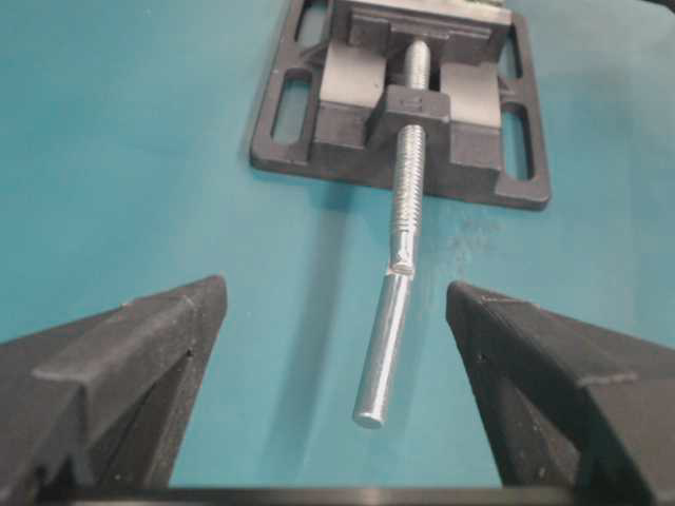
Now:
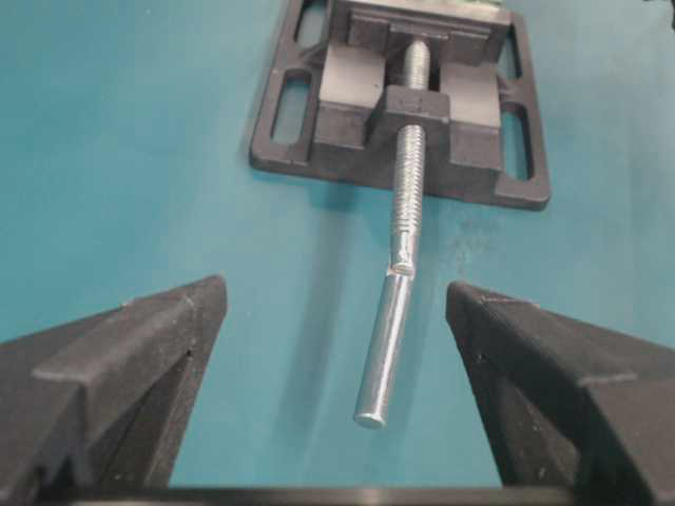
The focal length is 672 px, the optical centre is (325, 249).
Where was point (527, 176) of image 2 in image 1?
[528, 176]
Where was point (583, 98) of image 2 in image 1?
[584, 98]
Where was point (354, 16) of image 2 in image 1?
[355, 16]
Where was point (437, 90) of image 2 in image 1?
[437, 89]
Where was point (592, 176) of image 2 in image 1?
[592, 176]
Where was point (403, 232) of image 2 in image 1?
[403, 232]
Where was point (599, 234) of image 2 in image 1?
[599, 234]
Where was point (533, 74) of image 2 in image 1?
[533, 74]
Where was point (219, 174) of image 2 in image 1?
[219, 174]
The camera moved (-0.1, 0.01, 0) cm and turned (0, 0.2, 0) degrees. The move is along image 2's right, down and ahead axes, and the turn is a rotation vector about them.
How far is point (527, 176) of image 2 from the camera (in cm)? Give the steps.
In image 1: (528, 176)
Lens distortion: small
Without the rotation = (528, 176) rotated by (0, -0.2, 0) degrees = (525, 176)
Parallax in x = 525 - 527 = -2 px, too small to triangulate
Depth ≈ 38.1 cm
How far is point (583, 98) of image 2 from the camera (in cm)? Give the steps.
In image 1: (584, 98)
Lens distortion: small
Without the rotation = (584, 98) rotated by (0, -0.2, 0) degrees = (581, 98)
Parallax in x = 581 - 583 = -2 px, too small to triangulate
Depth ≈ 43.4 cm
